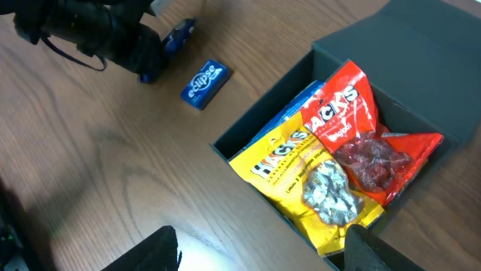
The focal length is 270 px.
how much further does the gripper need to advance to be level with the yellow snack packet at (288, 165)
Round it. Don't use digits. nineteen centimetres
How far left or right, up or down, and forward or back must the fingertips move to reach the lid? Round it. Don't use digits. right by twenty-six centimetres, up by three centimetres, forward by thirty-four centimetres
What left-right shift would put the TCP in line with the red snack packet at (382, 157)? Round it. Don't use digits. right by fourteen centimetres
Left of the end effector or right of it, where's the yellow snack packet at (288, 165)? right
